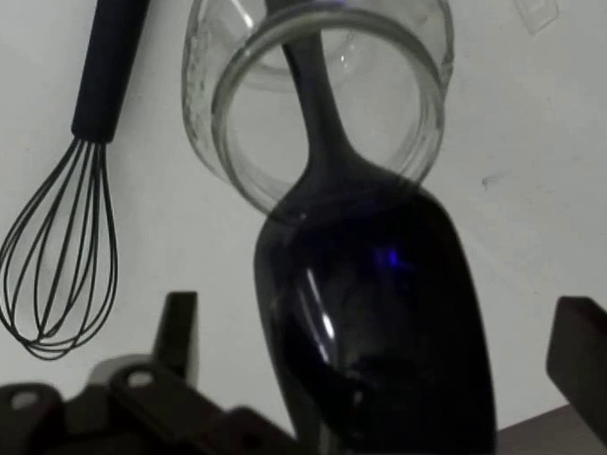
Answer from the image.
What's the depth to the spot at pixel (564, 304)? 15.9 cm
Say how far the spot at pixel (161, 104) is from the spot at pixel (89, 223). 8.8 cm
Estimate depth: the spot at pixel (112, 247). 38.2 cm
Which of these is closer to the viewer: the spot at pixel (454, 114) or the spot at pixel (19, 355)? The spot at pixel (454, 114)
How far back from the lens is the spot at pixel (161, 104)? 34.5 cm
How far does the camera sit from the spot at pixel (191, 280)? 40.3 cm
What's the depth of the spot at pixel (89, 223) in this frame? 37.7 cm
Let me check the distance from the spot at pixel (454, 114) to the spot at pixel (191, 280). 18.3 cm
